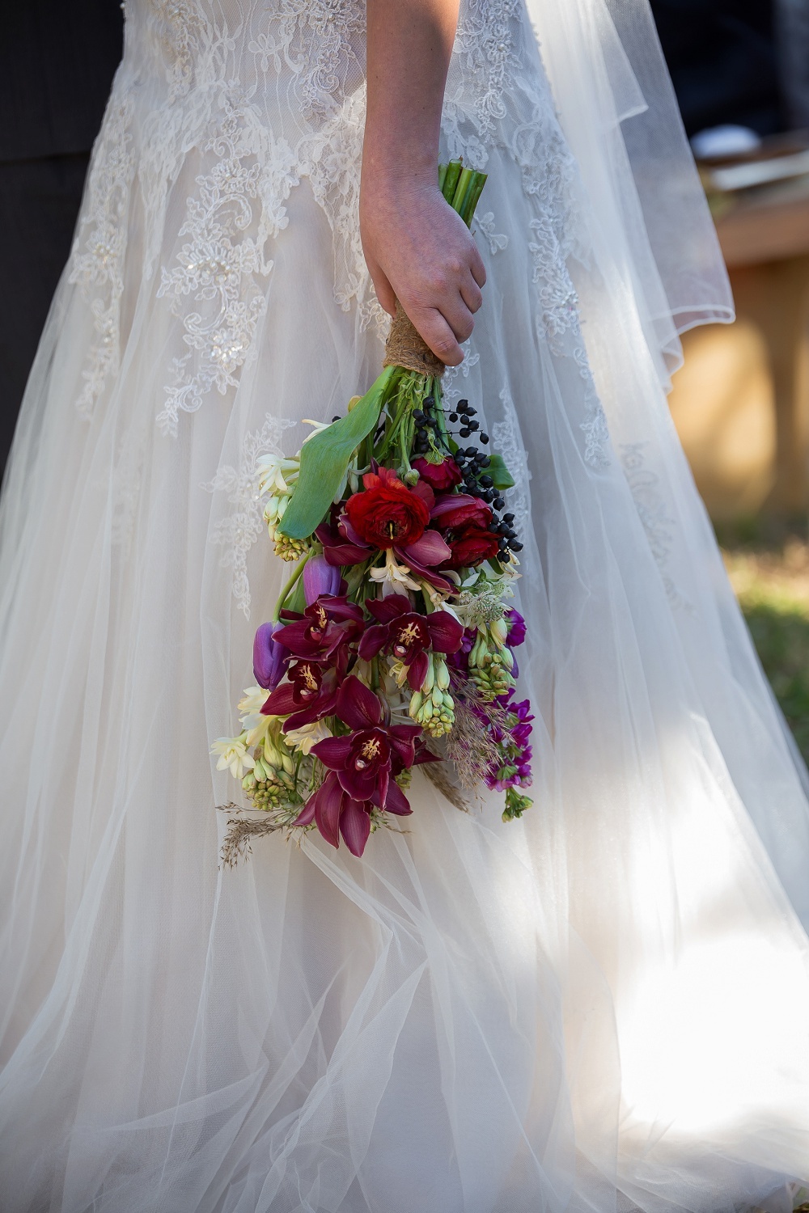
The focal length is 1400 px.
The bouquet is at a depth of 89.3 centimeters.
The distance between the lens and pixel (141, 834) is 102.2 centimeters.
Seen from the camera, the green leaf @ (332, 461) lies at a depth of 90.8 centimeters.
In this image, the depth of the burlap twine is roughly 95.1 centimeters.
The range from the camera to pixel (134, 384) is 109.2 centimeters.
